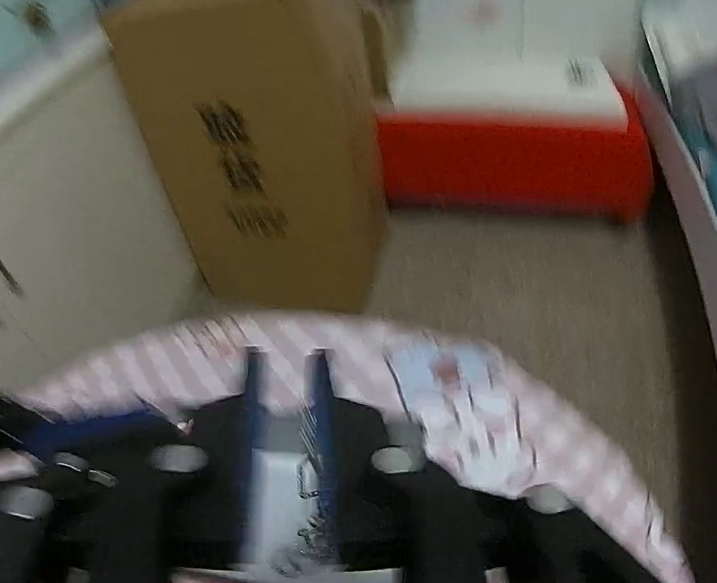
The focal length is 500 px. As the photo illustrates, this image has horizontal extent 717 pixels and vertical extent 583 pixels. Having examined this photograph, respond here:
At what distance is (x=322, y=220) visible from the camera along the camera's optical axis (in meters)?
1.062

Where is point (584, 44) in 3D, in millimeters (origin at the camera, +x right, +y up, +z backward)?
(695, 692, -1236)

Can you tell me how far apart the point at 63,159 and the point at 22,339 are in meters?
0.345

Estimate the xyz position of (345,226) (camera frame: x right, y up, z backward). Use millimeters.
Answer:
(-28, 139, -1067)

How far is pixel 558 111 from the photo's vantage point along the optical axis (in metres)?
1.119

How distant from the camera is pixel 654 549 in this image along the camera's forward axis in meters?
0.225

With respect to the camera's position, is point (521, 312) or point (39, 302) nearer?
point (39, 302)

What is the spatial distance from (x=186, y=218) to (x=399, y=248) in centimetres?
59.1

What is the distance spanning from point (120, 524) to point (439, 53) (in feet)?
5.040

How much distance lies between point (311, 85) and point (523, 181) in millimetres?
687

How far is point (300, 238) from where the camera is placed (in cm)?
110.8

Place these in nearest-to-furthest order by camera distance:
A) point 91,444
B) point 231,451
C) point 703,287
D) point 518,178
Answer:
1. point 231,451
2. point 91,444
3. point 703,287
4. point 518,178

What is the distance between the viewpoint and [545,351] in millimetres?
1124

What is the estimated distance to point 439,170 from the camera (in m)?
1.284

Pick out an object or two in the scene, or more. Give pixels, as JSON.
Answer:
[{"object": "silver chain", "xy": [313, 514]}]

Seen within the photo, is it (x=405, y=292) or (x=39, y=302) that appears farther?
(x=405, y=292)

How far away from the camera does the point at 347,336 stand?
358 mm

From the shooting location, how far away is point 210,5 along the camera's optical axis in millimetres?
702
